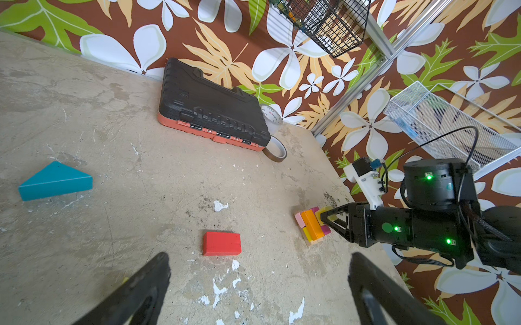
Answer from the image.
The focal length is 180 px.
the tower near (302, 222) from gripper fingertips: 336 mm.
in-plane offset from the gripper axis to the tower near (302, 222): Right by 101 mm, down by 210 mm.
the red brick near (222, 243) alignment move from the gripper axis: Left by 57 mm, down by 152 mm.
